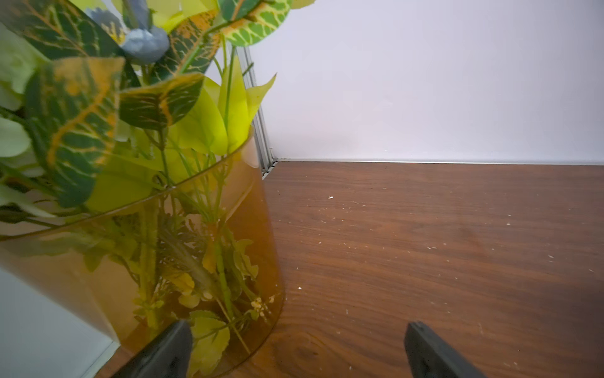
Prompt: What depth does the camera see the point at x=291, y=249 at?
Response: The camera sees the point at x=291, y=249 at a depth of 11.0 in.

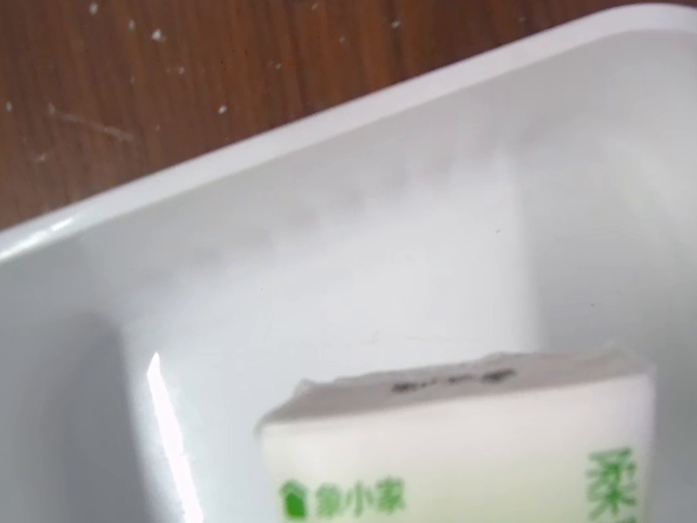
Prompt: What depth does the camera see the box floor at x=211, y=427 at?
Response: The camera sees the box floor at x=211, y=427 at a depth of 7.2 in.

